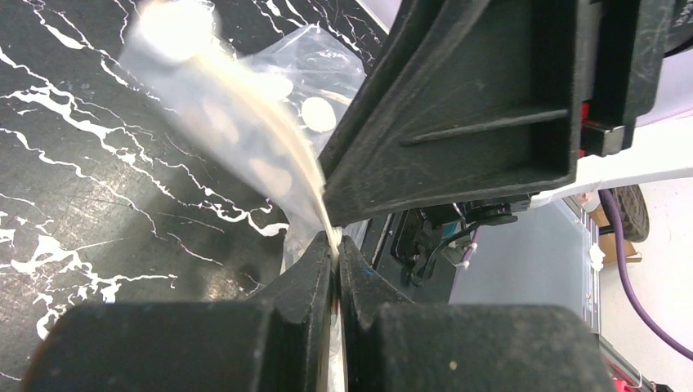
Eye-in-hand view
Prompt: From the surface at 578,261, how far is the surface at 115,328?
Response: 35.6 inches

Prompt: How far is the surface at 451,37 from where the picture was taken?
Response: 3.7 inches

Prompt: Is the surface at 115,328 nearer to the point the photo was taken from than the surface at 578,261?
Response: yes

